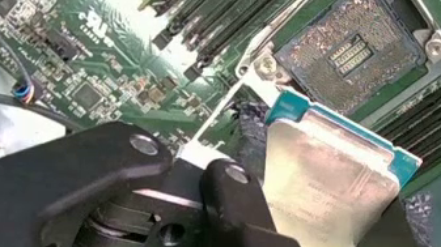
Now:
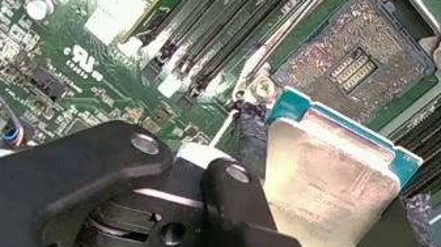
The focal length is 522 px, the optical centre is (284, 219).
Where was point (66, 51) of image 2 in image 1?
[80, 16]
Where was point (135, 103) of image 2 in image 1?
[142, 71]
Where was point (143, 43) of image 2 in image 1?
[157, 13]
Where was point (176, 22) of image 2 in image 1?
out of view
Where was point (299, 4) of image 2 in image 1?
out of view
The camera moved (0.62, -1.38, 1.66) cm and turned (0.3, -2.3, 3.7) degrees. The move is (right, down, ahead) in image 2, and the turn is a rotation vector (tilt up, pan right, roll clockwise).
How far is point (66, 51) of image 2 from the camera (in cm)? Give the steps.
Match in image 1: (80, 16)
Lens distortion: small
Without the rotation = (80, 16) rotated by (-0.3, 2.3, -3.7) degrees = (92, 35)
Parallax in x = 92 - 66 = 26 px
Pixels from centre = 92 - 284 = -192 px
Depth = (focal length × move right - pixels from centre × move ahead) / parallax = (522 × 0.62 - (-192) × 1.66) / 26 = (323.64 - (-318.72)) / 26 = 642.36 / 26 = 24.7 cm
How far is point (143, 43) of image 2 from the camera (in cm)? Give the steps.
Match in image 1: (157, 13)
Lens distortion: small
Without the rotation = (157, 13) rotated by (-0.3, 2.3, -3.7) degrees = (166, 26)
Parallax in x = 166 - 143 = 23 px
Pixels from centre = 166 - 284 = -118 px
Depth = (focal length × move right - pixels from centre × move ahead) / parallax = (522 × 0.62 - (-118) × 1.66) / 23 = (323.64 - (-195.88)) / 23 = 519.52 / 23 = 22.6 cm
